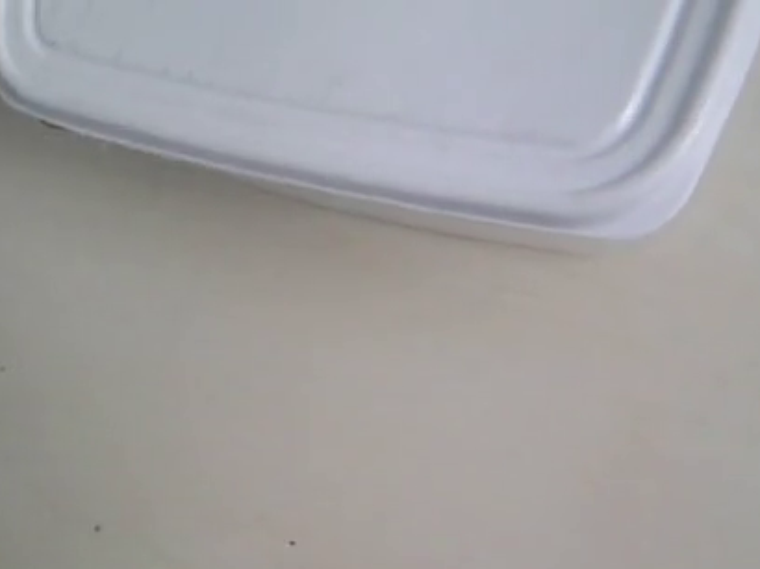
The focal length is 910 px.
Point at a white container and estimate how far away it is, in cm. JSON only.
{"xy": [544, 121], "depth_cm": 18.9}
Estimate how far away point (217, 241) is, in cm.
28.9
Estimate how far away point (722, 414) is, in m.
0.23
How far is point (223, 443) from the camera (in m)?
0.28
